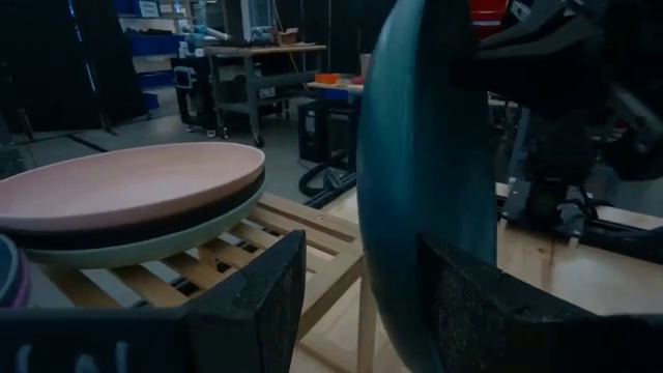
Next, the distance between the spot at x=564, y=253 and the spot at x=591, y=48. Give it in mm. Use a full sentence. Going straight from the spot at x=564, y=253 to the spot at x=591, y=48 covers 449 mm.
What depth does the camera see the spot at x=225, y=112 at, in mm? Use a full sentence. The z-distance from the camera to the spot at x=225, y=112 is 4062 mm.
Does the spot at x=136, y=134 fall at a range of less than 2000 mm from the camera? no
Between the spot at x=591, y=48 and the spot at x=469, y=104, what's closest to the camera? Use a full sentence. Comparing how far the spot at x=591, y=48 and the spot at x=469, y=104 are from the camera, the nearer is the spot at x=591, y=48.
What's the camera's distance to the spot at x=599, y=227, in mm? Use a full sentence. Judging by eye, the spot at x=599, y=227 is 570 mm from the camera.
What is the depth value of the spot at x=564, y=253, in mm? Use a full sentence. From the viewpoint of this photo, the spot at x=564, y=253 is 534 mm away.
